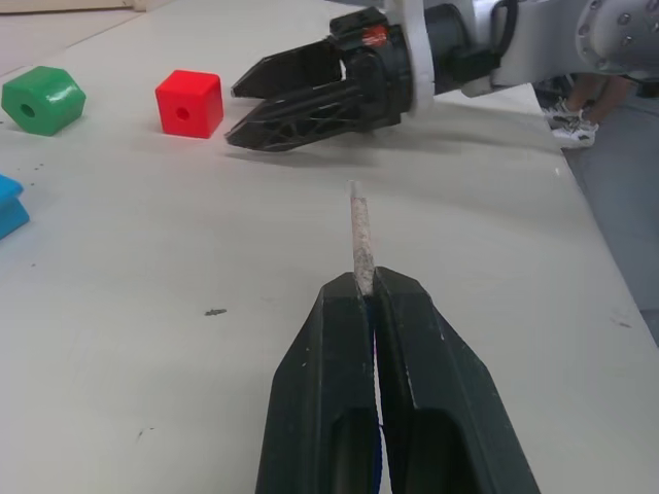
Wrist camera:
estimated 3D distance, pixel (521, 189) to pixel (518, 177) = 13 mm
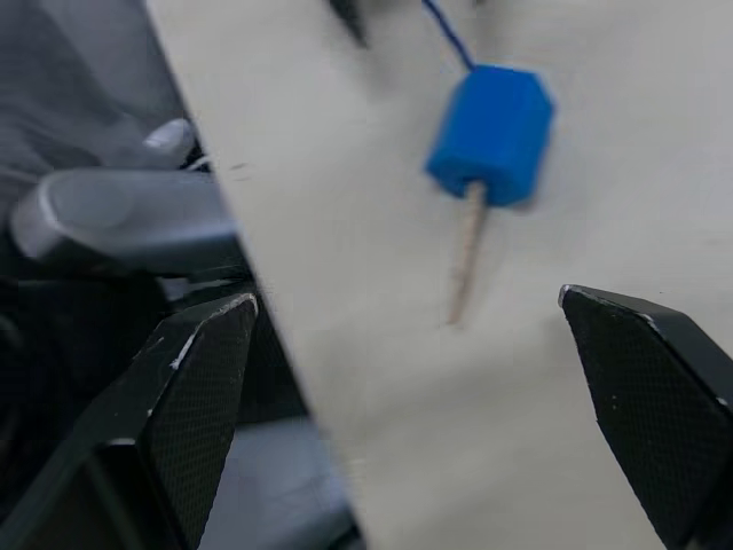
estimated 3D distance, pixel (213, 490) to pixel (289, 264) = 86 mm
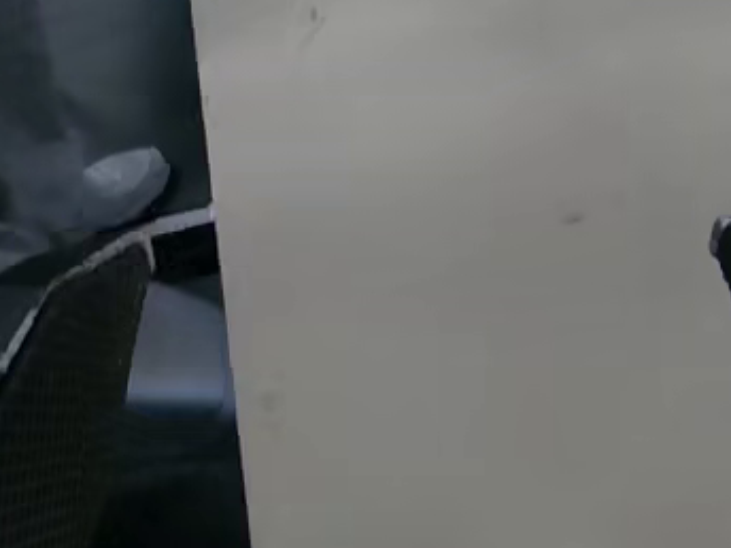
estimated 3D distance, pixel (32, 41) to pixel (75, 192) = 220 mm
